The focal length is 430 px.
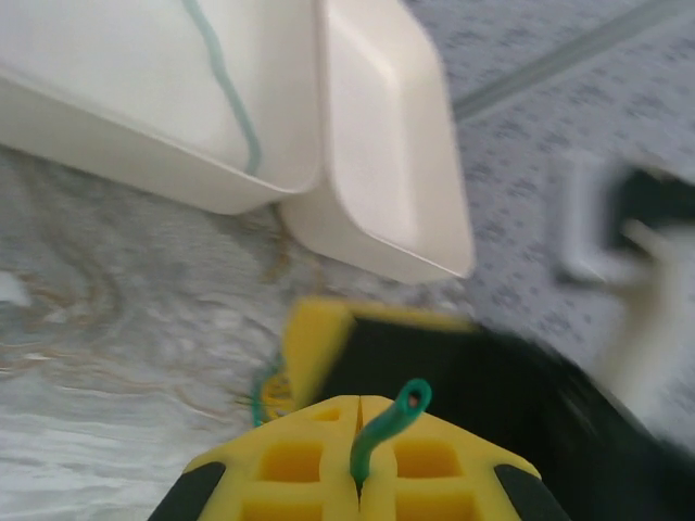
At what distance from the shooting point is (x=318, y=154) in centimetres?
32.0

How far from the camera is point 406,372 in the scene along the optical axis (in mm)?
118

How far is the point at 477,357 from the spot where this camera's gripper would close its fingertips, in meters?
0.038

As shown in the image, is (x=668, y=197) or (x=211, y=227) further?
(x=211, y=227)

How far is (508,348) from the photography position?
11.0cm

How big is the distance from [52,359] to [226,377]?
10.7 centimetres

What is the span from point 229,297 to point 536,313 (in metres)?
0.523

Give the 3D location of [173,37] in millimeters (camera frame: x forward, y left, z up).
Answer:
(332, 141, 176)

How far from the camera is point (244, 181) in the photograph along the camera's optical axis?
260mm

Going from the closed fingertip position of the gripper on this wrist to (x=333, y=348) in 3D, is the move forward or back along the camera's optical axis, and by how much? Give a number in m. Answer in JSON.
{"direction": "forward", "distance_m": 0.032}

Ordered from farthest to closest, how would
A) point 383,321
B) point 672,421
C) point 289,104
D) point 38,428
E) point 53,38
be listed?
point 672,421, point 289,104, point 53,38, point 38,428, point 383,321

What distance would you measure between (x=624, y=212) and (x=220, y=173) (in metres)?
0.207

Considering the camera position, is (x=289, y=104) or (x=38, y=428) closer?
(x=38, y=428)

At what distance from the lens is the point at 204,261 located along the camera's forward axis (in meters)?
0.307

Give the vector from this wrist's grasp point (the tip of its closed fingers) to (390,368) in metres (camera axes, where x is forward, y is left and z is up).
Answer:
(0.027, -0.009, 0.005)

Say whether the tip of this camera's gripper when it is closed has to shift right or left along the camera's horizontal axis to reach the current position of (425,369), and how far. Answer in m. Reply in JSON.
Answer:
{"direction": "right", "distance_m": 0.018}

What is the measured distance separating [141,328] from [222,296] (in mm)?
63

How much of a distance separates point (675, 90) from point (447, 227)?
0.403 m

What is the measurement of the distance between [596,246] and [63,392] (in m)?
0.251

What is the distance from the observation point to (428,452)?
0.071 m

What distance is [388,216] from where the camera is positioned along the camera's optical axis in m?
0.524

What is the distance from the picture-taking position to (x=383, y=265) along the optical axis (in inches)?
16.75

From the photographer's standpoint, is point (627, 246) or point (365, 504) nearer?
point (365, 504)

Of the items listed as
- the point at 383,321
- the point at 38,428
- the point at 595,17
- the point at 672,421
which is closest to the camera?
the point at 383,321

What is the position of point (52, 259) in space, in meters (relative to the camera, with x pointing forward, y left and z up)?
(0.231, 0.165, 0.001)

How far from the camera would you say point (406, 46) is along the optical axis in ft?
1.958

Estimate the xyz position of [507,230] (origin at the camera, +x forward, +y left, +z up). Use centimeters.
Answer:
(72.3, -26.3, 5.2)
